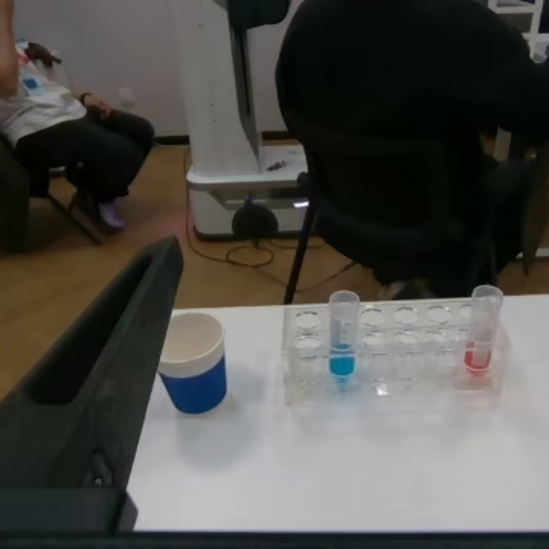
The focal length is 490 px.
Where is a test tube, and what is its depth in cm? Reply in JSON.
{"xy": [488, 296], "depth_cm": 48.4}
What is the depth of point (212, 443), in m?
0.492
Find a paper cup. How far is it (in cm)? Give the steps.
Location: (194, 351)
Edge pixels: (192, 314), (192, 414)
Apparent span = 414 - 314 = 100 px
Actual span ≈ 10.2 cm
Distance from the camera = focal length × actual span / apparent span = 490 × 10.2 / 100 = 50.0 cm
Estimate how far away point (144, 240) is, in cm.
226.4
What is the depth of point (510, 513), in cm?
42.6
